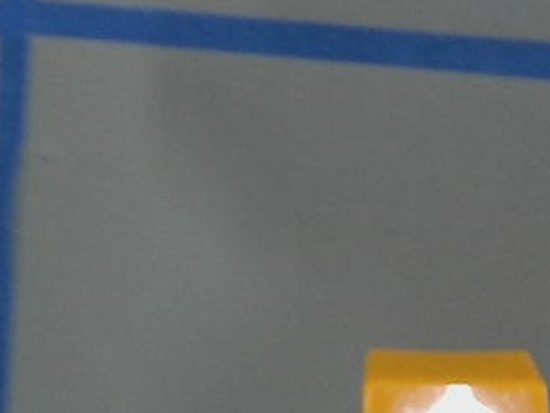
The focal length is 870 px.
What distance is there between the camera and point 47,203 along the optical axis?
239 millimetres

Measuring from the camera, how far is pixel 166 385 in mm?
238

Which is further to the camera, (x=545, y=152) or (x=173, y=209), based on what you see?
(x=173, y=209)

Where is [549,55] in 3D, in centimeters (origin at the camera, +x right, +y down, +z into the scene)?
(6.8, -3.7, 20.7)

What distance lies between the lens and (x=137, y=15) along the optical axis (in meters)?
0.227

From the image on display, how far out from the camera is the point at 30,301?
9.58 inches

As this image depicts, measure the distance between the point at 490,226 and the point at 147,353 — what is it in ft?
0.315

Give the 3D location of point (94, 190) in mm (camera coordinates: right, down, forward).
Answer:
(-47, -5, 235)

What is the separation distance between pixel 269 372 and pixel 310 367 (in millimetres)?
11

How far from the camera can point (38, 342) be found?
244 mm

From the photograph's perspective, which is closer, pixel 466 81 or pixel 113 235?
pixel 466 81

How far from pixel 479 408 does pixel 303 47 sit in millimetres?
110

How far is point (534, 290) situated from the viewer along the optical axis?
0.215 metres

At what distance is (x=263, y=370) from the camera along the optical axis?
0.762ft

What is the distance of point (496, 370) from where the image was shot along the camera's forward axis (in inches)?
5.72

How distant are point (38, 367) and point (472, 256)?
0.390 feet

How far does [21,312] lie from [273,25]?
0.102 metres

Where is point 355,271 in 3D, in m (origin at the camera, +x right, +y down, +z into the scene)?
(0.021, 0.017, 0.224)

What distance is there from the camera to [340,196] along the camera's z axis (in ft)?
0.729
